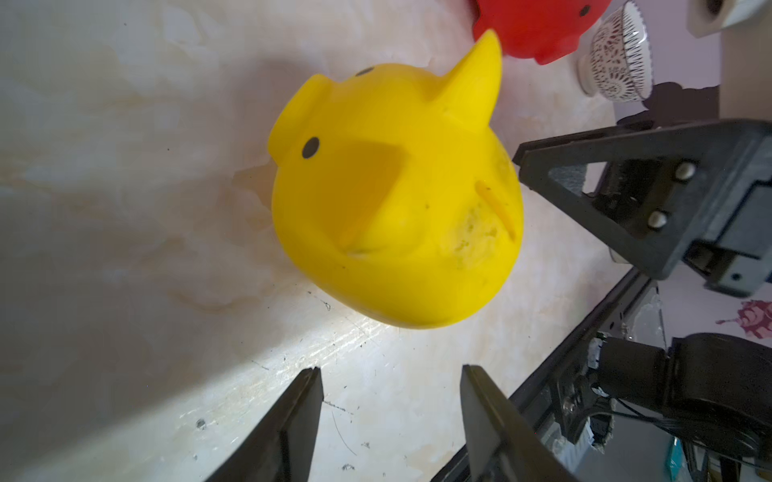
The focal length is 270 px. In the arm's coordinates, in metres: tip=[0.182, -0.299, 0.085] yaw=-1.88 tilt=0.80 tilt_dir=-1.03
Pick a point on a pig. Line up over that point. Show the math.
Pig: pixel (392, 208)
Where the gripper would land: (315, 334)
Gap right in the image ≈ -0.017 m (measured parallel to the ground, though from here the point appears right of the landing spot)
Gap up in the image ≈ 0.053 m
Image right, in the arm's axes = (cos(yaw), sin(yaw)) = (cos(-1.88), sin(-1.88)) = (-0.304, -0.953)
Image up, in the arm's axes = (-sin(yaw), cos(yaw)) = (0.953, -0.304)
Move = gap right × image right + gap up × image up = -0.017 × (-0.304, -0.953) + 0.053 × (0.953, -0.304) = (0.056, 0.000) m
Goal = tip + move = (0.182, -0.299) + (0.056, 0.000) = (0.238, -0.299) m
Distance to move = √(0.056² + 0.000²) = 0.056 m
Lined up already (within 0.02 m)? 0.056 ≥ 0.02, so no
